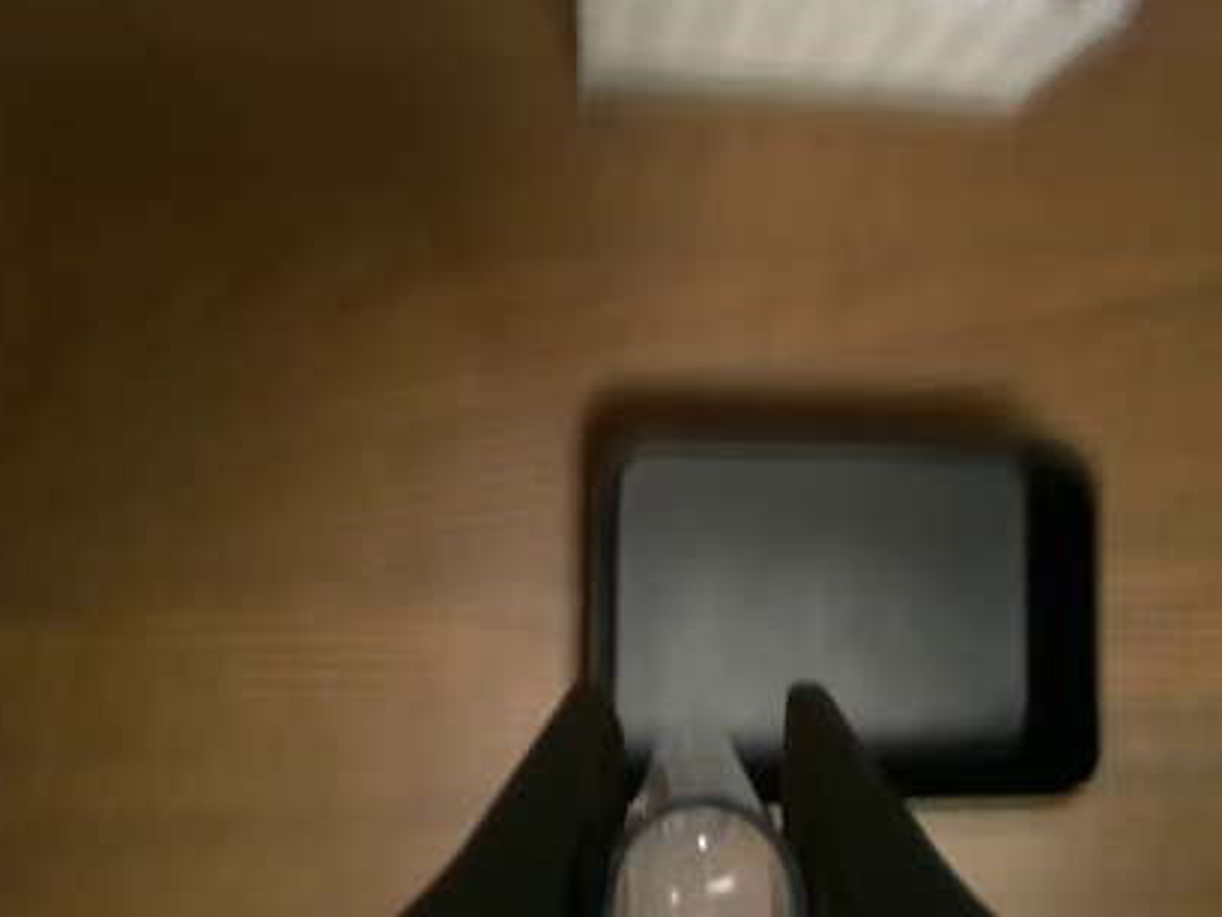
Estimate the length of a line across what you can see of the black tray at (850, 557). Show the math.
Real span ≈ 19.1 cm
Opposite edges: (589, 608), (1094, 601)
Span in pixels = √((1094 − 589)² + (608 − 601)²) = 505 px
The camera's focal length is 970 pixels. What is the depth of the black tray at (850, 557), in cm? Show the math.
Distance = focal length × real span ÷ span in pixels = 970 × 19.1 ÷ 505 = 36.7 cm
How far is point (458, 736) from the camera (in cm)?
35.8
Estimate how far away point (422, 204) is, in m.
0.37
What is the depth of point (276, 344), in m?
0.36
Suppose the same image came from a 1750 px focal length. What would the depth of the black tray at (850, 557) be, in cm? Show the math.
Distance = focal length × real span ÷ span in pixels = 1750 × 19.1 ÷ 505 = 66.2 cm
